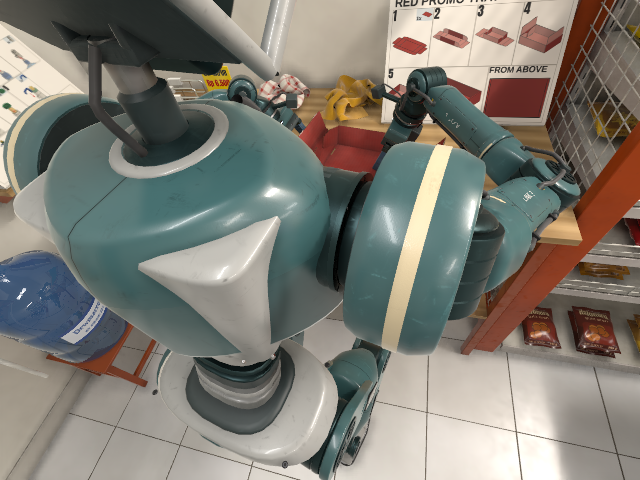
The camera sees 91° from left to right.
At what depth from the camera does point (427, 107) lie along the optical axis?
0.608 m

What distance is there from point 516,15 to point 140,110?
2.978ft

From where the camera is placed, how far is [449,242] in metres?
0.194

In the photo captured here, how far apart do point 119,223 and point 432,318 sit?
217 millimetres

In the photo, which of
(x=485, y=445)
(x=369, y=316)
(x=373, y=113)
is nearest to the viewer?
(x=369, y=316)

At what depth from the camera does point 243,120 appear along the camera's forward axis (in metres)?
0.270

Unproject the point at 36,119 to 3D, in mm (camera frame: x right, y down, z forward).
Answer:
(-306, -130, 340)

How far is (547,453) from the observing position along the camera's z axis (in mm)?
1061

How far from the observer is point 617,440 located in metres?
1.059

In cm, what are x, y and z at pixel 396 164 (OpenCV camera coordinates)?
(5.4, -5.3, 22.2)

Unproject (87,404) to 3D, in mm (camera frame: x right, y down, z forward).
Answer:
(-993, 703, 1346)

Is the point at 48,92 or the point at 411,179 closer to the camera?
the point at 411,179

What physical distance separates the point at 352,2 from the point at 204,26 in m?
0.919

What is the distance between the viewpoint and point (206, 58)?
202 mm

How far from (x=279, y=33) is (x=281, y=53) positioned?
0.039 feet

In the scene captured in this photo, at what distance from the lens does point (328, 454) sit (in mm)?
461

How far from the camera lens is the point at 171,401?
1.594 feet

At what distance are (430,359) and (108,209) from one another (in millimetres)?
1324

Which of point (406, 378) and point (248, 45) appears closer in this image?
point (248, 45)

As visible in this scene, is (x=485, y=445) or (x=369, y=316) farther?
(x=485, y=445)

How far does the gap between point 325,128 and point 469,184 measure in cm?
70.3

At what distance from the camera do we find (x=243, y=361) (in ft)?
1.160

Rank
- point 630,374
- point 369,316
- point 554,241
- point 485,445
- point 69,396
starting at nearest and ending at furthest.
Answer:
point 369,316
point 554,241
point 485,445
point 630,374
point 69,396
